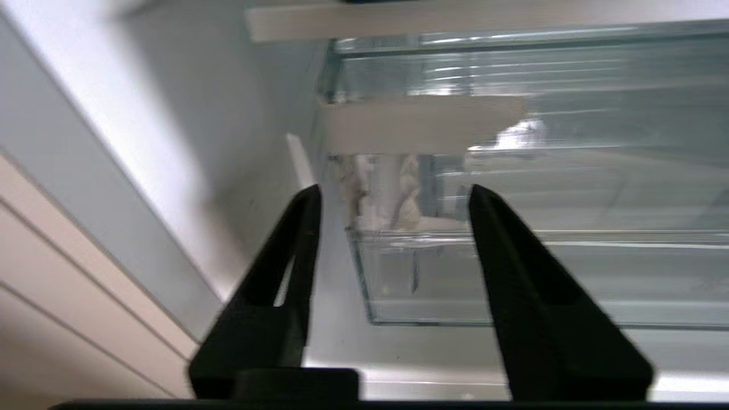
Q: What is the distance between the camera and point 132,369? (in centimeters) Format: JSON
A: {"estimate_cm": 27.7}
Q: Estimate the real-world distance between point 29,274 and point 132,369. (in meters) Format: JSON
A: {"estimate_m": 0.128}
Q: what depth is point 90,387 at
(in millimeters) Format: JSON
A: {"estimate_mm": 315}
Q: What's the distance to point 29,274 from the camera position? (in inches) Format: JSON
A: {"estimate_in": 7.3}
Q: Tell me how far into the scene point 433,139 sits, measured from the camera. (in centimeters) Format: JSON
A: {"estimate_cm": 11.6}
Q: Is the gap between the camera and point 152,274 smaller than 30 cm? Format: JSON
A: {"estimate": true}
